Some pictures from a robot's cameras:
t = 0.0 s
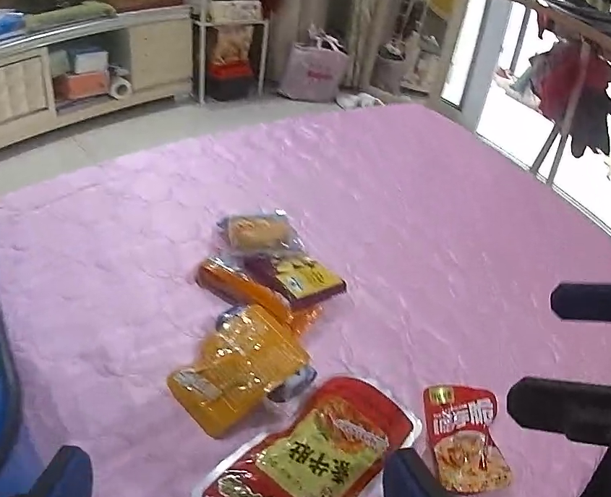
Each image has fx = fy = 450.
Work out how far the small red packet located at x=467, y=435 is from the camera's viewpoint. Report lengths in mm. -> 279
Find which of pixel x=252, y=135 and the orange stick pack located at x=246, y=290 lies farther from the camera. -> pixel x=252, y=135
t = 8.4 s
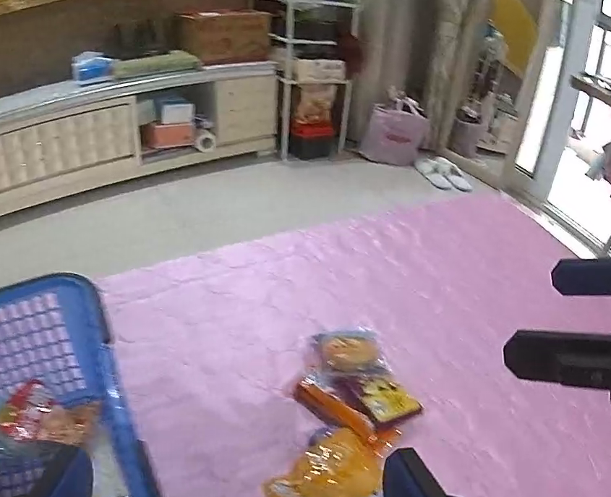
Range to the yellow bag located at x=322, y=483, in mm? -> 311
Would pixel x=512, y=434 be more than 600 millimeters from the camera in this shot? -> no
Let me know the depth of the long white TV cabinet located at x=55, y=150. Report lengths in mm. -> 1366
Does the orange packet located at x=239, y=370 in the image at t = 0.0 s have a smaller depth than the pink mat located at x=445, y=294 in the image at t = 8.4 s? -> yes
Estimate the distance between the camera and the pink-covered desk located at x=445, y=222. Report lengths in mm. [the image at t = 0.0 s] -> 506
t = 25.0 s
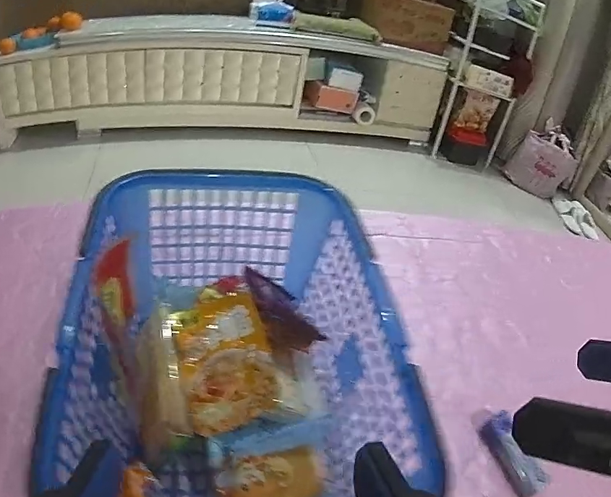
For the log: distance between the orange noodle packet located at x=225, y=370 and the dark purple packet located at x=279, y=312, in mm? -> 61
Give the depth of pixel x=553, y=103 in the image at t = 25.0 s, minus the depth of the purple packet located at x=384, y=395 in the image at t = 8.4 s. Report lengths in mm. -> 1333
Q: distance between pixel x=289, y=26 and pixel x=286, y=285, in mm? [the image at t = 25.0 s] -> 1366
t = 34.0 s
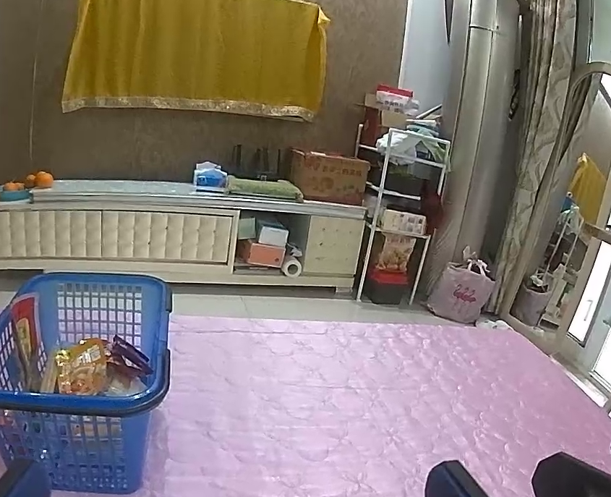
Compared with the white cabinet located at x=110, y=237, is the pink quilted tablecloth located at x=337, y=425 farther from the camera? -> no
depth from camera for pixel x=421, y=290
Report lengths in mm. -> 2169
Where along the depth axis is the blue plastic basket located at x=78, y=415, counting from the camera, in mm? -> 268
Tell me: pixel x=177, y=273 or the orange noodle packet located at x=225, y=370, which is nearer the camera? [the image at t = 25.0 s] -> orange noodle packet located at x=225, y=370
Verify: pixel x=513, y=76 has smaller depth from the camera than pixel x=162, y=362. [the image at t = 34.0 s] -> no
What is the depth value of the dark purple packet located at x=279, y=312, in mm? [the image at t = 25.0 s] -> 314
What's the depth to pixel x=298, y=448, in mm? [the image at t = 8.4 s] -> 353
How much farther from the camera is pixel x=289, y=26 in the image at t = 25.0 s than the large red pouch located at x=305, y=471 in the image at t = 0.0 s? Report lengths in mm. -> 1224
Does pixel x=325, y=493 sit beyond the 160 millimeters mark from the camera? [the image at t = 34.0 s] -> yes
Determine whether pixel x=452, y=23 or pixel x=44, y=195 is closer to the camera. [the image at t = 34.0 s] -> pixel x=44, y=195
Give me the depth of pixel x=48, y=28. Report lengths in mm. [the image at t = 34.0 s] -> 1627
